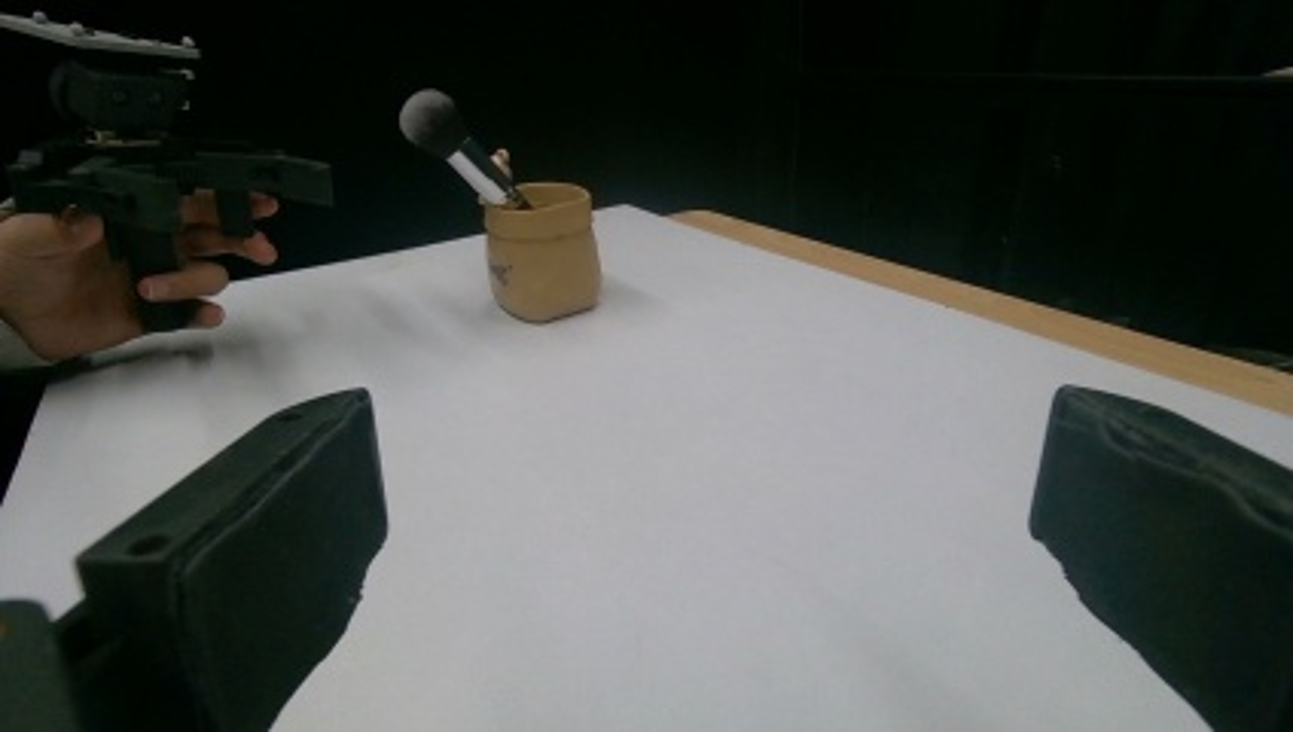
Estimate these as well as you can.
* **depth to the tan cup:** 0.420 m.
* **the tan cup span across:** 0.073 m.
